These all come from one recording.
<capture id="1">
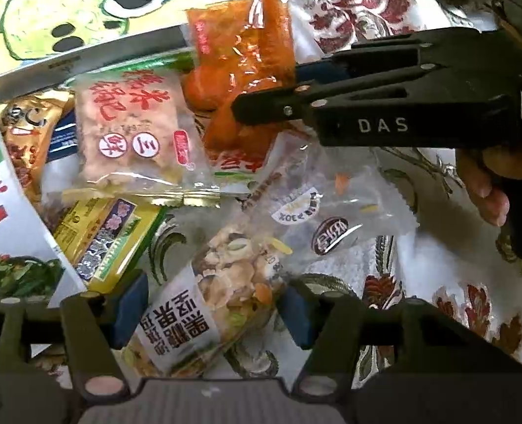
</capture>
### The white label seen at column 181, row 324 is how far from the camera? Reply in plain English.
About 122 millimeters from the camera.

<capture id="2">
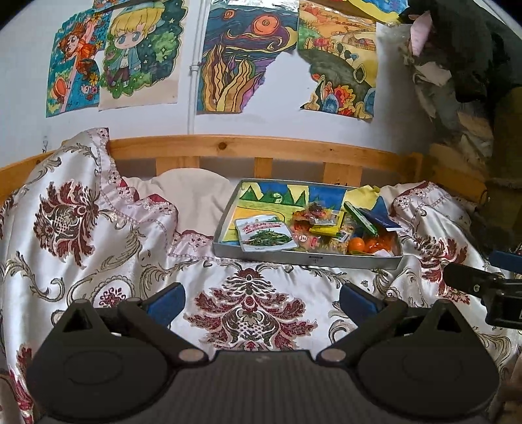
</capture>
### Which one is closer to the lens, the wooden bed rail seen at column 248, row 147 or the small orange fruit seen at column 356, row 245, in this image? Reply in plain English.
I'd say the small orange fruit.

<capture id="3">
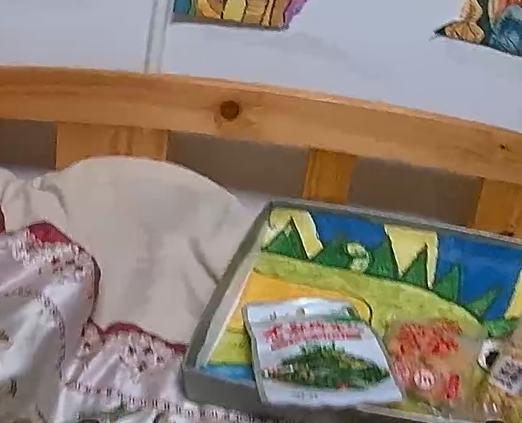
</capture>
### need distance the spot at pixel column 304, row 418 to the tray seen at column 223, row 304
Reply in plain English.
They're about 127 millimeters apart.

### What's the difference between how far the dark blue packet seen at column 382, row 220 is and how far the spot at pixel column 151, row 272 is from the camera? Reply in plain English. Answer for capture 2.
About 91 millimeters.

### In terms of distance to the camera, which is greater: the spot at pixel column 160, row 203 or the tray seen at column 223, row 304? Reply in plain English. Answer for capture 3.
Farther: the spot at pixel column 160, row 203

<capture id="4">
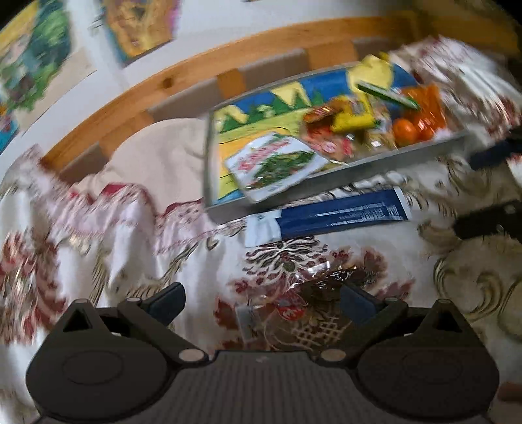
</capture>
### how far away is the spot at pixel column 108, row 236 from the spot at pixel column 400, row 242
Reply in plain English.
Around 316 millimeters.

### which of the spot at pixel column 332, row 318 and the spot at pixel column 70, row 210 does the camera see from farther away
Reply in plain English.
The spot at pixel column 70, row 210.

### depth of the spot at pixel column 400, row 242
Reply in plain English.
Depth: 190 millimeters.

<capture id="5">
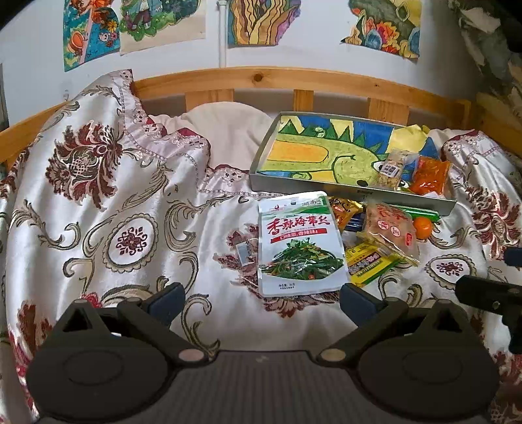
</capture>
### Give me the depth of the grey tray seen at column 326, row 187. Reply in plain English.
It's 343 millimeters away.

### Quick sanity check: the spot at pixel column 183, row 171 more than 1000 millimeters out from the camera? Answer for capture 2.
nope

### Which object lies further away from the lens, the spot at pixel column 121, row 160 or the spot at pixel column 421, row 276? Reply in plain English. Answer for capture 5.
That's the spot at pixel column 121, row 160.

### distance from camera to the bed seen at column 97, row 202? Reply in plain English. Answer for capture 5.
Close to 283 millimeters.

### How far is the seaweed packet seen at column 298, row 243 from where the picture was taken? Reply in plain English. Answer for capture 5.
About 267 millimeters from the camera.

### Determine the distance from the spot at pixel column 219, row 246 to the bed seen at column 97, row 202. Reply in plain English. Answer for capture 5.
I'd say 190 millimeters.

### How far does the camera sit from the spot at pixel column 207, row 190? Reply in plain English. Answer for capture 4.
It's about 294 millimeters away.

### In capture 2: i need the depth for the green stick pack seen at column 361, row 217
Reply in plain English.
The depth is 457 millimeters.

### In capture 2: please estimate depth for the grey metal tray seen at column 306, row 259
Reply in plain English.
Roughly 402 millimeters.

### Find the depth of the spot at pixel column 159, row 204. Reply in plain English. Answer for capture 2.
Somewhere near 450 millimeters.

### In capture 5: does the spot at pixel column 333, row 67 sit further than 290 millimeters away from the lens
yep

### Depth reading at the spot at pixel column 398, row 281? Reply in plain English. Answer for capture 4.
170 millimeters or so.

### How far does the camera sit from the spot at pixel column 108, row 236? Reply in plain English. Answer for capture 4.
251 millimeters from the camera.

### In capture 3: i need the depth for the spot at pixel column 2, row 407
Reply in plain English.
Close to 289 millimeters.

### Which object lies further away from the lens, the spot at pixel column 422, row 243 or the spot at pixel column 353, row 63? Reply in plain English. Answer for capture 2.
The spot at pixel column 353, row 63 is more distant.

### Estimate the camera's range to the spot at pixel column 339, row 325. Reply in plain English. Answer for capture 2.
Around 294 millimeters.

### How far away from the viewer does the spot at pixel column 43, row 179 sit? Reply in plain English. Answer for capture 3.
That's 513 millimeters.

